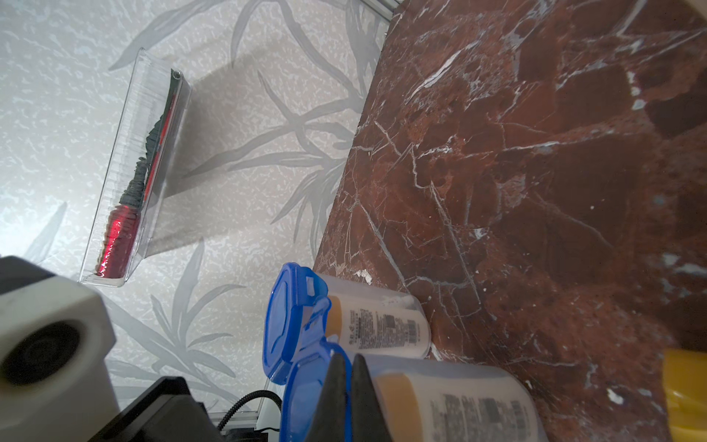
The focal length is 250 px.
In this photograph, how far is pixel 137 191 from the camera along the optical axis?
40.3cm

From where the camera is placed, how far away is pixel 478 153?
250mm

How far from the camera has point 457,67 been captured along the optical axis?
1.007 ft

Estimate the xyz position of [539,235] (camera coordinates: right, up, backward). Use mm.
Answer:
(144, -9, -184)

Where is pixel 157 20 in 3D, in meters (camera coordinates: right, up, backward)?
(-0.334, 0.335, -0.441)

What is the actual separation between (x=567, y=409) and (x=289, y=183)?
0.549 metres

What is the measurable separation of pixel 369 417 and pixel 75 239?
2.160 ft

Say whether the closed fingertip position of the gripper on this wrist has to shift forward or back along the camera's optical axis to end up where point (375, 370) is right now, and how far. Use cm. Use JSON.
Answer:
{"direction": "forward", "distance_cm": 2.8}

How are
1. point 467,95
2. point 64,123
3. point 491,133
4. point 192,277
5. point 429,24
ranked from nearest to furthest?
point 491,133 < point 467,95 < point 429,24 < point 64,123 < point 192,277

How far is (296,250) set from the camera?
2.080 feet

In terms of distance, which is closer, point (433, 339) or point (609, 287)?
point (609, 287)

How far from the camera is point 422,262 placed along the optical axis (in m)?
0.281

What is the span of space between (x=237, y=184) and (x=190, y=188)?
0.298ft

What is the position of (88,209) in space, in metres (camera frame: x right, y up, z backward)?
(-0.483, 0.023, -0.467)

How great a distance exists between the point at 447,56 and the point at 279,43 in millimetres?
358

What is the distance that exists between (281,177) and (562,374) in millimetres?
544

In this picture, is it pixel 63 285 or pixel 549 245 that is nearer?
pixel 63 285

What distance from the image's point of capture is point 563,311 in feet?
0.527

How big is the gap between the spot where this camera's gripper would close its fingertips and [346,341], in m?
0.112

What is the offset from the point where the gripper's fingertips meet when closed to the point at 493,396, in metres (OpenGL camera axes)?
(0.085, -0.044, -0.049)

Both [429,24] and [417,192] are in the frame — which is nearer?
[417,192]

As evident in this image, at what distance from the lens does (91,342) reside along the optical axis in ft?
0.320

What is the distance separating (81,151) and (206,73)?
25.6cm

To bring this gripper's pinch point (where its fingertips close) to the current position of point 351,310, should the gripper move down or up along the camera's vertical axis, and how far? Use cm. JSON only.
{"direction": "down", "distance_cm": 1.9}

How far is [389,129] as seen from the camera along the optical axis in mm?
422

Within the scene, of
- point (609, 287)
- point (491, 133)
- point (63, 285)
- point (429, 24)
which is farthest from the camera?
point (429, 24)

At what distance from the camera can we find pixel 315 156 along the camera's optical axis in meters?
0.596
